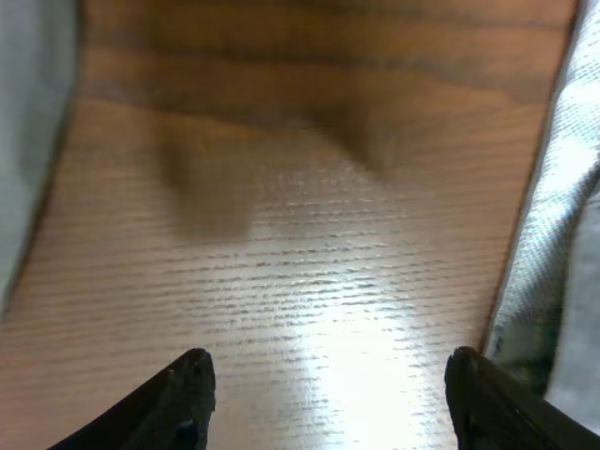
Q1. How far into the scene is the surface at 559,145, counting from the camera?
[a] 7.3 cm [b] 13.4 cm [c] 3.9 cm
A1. [b]

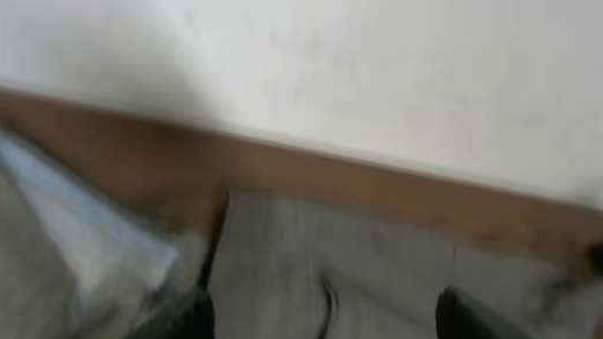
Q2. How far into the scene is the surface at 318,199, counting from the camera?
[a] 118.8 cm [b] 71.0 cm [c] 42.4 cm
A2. [c]

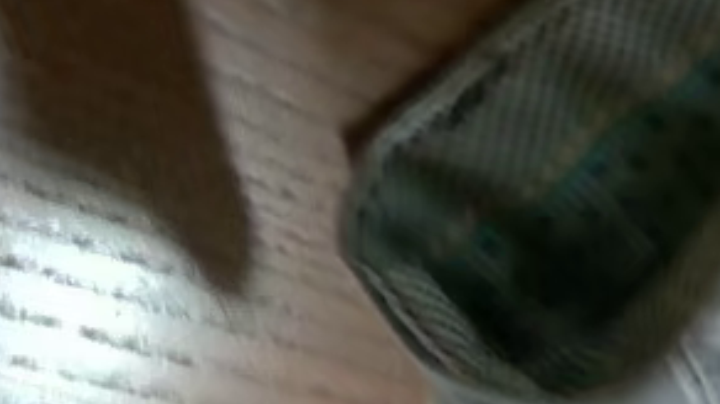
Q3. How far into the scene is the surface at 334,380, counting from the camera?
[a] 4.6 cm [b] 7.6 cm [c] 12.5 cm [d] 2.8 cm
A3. [c]

